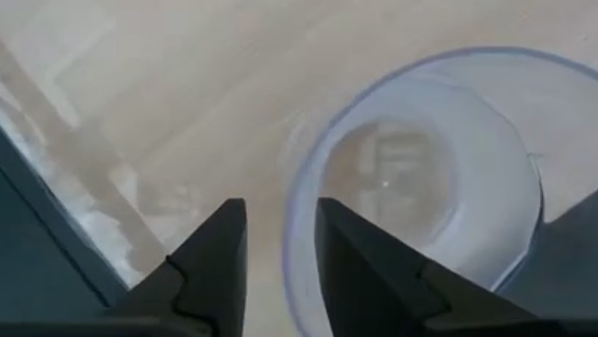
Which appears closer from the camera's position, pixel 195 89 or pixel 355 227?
pixel 355 227

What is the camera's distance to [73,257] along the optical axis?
0.138 m

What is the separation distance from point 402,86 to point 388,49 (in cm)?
1.3

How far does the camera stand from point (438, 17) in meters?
0.157

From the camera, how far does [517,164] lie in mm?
168

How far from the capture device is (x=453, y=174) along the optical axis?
6.51 inches

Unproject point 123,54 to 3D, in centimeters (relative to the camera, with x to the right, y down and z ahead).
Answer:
(-5.8, -3.8, 15.2)

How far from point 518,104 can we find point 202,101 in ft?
0.338

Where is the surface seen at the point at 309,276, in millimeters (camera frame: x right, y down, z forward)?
(3, 36, 166)

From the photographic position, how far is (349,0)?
0.154m

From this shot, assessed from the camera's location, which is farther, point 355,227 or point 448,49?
point 448,49

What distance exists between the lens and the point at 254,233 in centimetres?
16.3

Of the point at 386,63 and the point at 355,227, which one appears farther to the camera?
the point at 386,63

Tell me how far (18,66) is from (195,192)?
0.074 m

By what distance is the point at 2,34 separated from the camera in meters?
0.148

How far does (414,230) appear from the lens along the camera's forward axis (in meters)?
0.166

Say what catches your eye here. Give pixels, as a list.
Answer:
- small clear glass cup (429, 195)

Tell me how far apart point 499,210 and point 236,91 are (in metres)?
0.095
